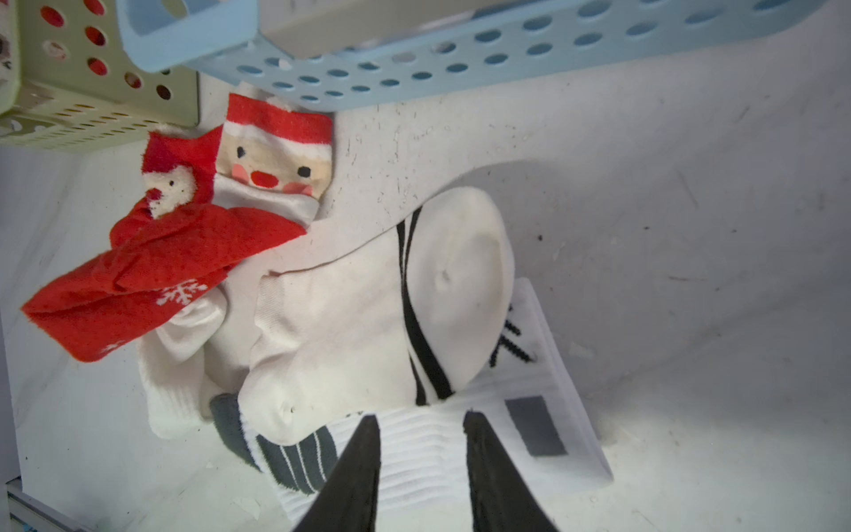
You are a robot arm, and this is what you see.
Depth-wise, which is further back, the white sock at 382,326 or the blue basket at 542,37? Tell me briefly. Probably the white sock.
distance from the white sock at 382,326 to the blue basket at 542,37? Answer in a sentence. The distance is about 12.0 cm.
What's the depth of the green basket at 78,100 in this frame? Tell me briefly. Maybe 16.2 cm.
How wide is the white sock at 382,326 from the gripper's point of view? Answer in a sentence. I'd say 8.2 cm.
